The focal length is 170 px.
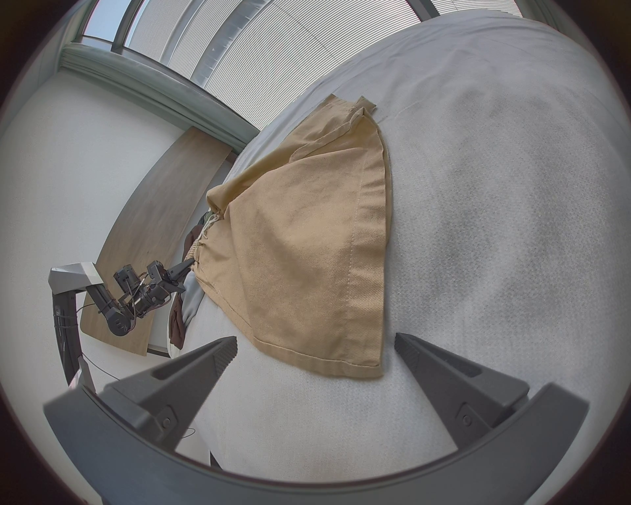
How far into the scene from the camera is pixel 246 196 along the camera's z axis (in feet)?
0.61

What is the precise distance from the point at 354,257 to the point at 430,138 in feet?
0.37

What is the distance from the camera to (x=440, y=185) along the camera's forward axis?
88 mm

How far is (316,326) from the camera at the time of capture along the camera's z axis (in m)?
0.10

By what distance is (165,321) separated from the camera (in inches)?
27.29

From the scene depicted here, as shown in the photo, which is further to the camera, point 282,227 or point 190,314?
point 190,314

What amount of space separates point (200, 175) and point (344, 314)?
130.3cm

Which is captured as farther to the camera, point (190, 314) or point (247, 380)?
point (190, 314)

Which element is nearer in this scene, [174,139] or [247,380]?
[247,380]

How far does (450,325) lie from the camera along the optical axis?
63 millimetres

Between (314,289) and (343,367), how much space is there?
5.2cm

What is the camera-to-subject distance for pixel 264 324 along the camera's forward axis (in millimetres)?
141

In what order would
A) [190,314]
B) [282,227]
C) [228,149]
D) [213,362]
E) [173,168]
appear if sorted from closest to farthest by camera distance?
[213,362] < [282,227] < [190,314] < [173,168] < [228,149]

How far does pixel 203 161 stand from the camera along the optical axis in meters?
0.98

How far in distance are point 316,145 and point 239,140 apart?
1.30 metres

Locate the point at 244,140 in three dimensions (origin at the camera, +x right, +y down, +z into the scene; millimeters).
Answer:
(-543, -854, 1097)

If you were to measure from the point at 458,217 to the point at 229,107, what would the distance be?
4.961 feet

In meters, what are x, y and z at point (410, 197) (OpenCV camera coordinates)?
(0.063, -0.037, 0.102)

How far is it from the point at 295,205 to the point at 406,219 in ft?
0.30

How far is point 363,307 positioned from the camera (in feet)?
0.30

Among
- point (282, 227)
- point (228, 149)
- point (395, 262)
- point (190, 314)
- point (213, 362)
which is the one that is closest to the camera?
point (213, 362)

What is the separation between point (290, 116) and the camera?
0.50m

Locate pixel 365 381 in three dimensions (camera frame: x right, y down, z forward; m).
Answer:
(0.028, 0.071, 0.078)
